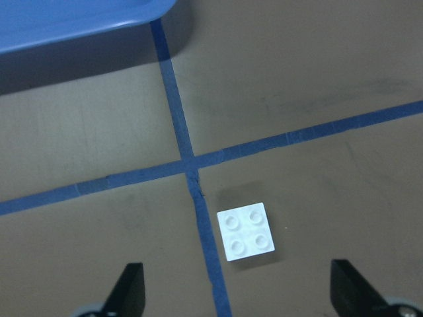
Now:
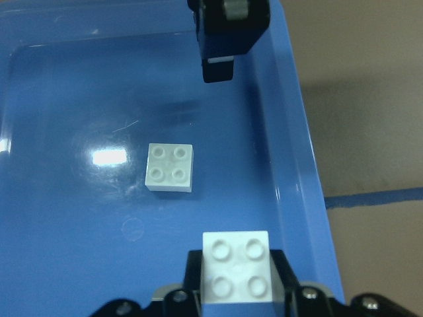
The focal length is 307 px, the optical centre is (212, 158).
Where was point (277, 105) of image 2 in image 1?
out of view
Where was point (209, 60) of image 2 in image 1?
out of view
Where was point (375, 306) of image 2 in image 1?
on the gripper
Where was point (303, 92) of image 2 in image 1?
out of view
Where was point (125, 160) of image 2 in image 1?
out of view
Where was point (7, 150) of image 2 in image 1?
out of view
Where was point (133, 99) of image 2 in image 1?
out of view
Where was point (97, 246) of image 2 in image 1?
out of view
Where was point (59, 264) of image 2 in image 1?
out of view
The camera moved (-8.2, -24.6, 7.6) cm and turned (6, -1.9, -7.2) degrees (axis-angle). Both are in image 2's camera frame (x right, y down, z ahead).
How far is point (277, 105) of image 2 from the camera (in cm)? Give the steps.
Match in image 1: out of view, so can't triangulate
Estimated depth: about 23.0 cm
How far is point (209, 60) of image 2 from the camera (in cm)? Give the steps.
Match in image 1: out of view, so can't triangulate
Estimated depth: about 19.0 cm
